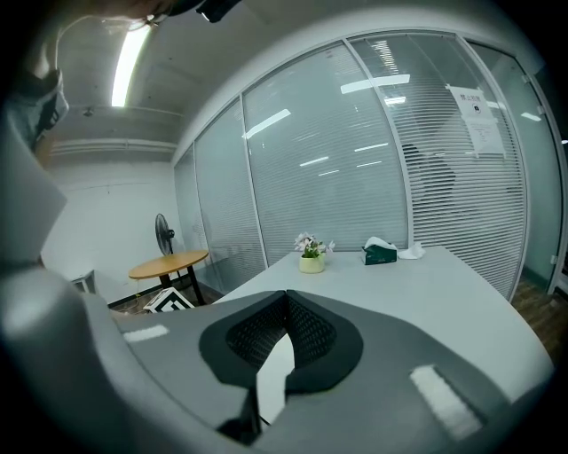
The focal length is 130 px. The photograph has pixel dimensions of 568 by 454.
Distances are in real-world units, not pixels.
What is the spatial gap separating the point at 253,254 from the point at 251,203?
47.6 centimetres

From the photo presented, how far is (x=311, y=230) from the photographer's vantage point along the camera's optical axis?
905 mm

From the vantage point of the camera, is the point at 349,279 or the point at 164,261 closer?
the point at 349,279

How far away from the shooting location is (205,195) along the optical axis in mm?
1528

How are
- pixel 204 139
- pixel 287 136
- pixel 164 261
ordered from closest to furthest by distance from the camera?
pixel 287 136 → pixel 164 261 → pixel 204 139

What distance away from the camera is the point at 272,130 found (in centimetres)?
92.0

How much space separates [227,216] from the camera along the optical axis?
134.8cm

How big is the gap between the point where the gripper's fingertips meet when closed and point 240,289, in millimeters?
539

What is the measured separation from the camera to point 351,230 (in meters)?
0.767

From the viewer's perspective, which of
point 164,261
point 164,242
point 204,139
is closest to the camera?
point 164,261

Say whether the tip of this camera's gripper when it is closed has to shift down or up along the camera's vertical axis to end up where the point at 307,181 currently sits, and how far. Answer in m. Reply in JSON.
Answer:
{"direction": "up", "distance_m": 0.338}

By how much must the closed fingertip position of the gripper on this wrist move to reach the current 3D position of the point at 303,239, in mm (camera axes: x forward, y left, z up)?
(554, -94, -25)

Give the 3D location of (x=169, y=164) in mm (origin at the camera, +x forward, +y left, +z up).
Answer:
(2099, 2419, 1233)

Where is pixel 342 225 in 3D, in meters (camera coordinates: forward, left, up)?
(0.793, -0.344, -0.009)

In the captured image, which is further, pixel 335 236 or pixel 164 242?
pixel 164 242

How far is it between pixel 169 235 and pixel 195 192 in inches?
40.26

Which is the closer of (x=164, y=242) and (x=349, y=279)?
(x=349, y=279)

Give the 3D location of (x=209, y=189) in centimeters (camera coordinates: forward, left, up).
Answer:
(146.6, 93.9, 42.3)

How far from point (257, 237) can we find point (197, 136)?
5.560 feet

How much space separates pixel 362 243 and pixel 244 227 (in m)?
0.992

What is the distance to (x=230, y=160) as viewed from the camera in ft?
3.942

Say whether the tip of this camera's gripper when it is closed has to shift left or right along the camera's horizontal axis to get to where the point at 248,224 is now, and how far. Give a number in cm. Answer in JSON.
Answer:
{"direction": "left", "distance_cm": 34.6}

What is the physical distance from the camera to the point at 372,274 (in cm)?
47.0

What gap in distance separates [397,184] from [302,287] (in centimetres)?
72.0

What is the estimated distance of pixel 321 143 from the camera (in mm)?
762

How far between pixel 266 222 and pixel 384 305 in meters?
0.939

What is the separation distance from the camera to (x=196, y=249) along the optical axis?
1962 mm
